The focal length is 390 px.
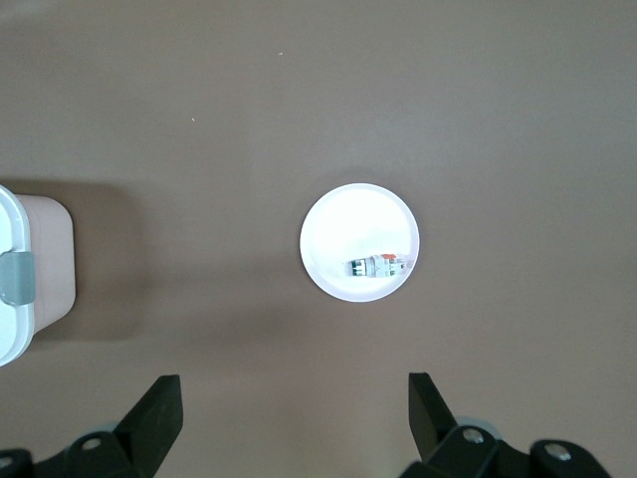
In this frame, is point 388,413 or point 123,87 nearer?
point 123,87

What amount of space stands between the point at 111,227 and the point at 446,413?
62.2 cm

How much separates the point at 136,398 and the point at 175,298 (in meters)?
0.188

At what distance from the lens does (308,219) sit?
1.962 ft

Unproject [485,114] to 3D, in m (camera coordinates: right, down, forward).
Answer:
(0.254, -0.195, 0.591)

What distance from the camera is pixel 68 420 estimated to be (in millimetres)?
645

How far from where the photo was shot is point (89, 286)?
620 millimetres

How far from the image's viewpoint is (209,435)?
0.648 m

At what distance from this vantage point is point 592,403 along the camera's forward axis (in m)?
0.641

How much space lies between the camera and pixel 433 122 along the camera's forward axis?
0.593m

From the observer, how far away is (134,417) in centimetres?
11.7

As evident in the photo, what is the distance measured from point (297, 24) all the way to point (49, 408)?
0.744m

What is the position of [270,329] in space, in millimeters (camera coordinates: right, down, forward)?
(-82, 144, 628)

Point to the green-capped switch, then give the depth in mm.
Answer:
(378, 267), 581 mm

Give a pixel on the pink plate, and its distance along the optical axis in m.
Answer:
[344,224], 0.607 m

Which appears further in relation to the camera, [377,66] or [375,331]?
[375,331]

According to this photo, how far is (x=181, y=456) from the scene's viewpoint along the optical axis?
2.139 ft

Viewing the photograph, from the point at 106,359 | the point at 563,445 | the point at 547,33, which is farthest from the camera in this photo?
the point at 106,359

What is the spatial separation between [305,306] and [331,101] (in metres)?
0.324
